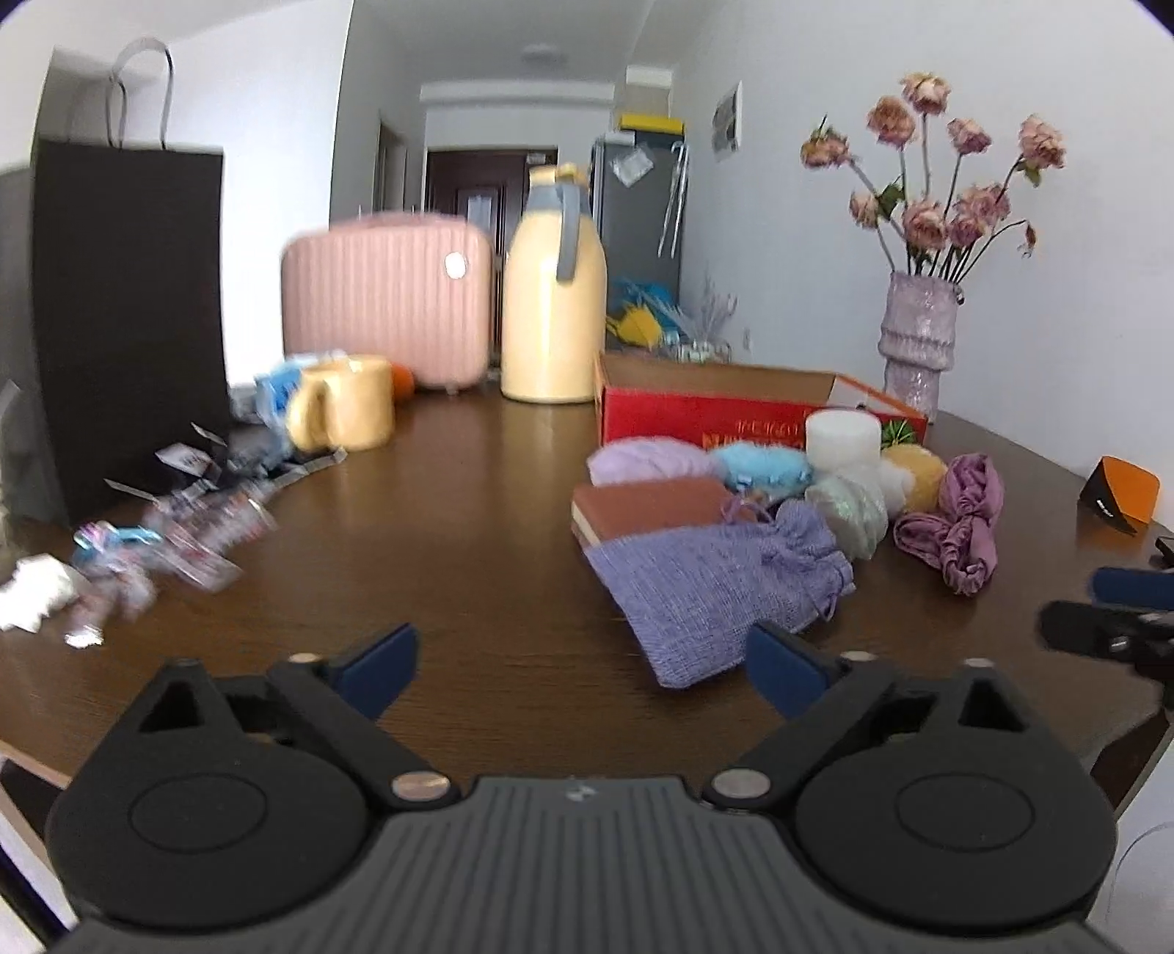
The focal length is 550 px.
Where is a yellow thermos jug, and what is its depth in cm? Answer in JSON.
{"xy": [556, 269], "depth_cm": 63.5}
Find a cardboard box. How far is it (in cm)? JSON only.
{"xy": [711, 405], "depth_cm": 46.3}
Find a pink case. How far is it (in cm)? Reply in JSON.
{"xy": [397, 286], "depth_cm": 66.9}
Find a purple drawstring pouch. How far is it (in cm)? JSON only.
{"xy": [690, 591], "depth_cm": 24.1}
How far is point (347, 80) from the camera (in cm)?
219.8
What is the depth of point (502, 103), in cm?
395.5
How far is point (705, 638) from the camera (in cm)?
22.6
